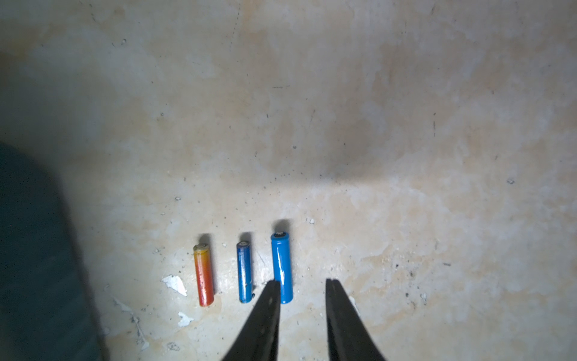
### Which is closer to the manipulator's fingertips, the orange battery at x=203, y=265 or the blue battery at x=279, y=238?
blue battery

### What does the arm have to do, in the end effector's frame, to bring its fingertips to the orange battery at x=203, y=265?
left by 6.6 cm, then down by 2.9 cm, then forward by 4.1 cm

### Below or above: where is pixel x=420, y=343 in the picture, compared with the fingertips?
below

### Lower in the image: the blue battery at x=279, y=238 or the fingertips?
the fingertips

